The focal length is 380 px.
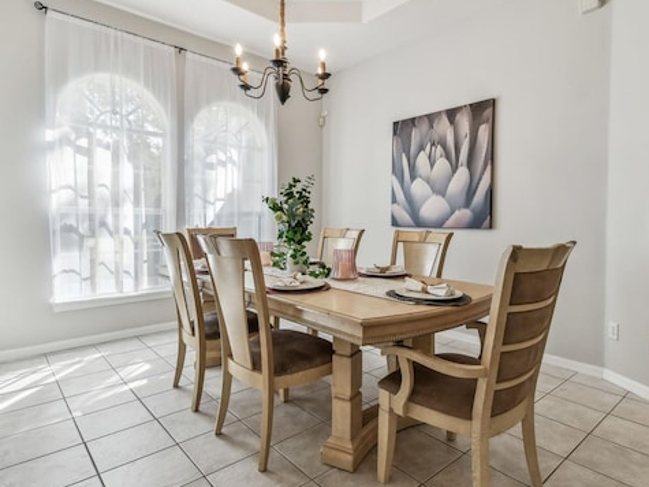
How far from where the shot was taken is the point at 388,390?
5.14 ft

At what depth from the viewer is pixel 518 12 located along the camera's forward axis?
9.57ft

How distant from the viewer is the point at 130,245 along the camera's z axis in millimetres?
3508

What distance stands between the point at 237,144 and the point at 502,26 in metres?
2.74

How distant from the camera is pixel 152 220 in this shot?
11.8 feet

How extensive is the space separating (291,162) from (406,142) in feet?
4.98

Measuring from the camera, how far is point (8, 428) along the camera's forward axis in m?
2.16

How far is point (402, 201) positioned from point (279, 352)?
243 centimetres

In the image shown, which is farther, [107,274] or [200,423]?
[107,274]

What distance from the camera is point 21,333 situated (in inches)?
125

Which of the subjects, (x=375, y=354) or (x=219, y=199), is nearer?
(x=375, y=354)

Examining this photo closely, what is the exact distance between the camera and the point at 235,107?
161 inches

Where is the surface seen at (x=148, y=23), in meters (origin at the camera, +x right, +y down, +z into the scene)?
(-1.60, -2.02, 3.55)

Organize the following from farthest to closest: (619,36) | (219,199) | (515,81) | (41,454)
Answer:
(219,199), (515,81), (619,36), (41,454)

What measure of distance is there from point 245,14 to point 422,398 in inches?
134

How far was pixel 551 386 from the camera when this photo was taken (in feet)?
8.25

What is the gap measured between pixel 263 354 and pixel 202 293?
1.01 m

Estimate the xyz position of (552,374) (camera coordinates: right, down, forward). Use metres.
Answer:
(1.66, 0.94, 2.72)

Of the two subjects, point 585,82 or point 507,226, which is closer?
point 585,82

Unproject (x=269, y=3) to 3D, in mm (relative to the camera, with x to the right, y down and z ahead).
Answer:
(-479, -2146, 3375)

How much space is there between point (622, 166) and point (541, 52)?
3.55 feet

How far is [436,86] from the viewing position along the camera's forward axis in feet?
11.6

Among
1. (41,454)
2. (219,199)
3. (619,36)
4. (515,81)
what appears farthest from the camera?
(219,199)
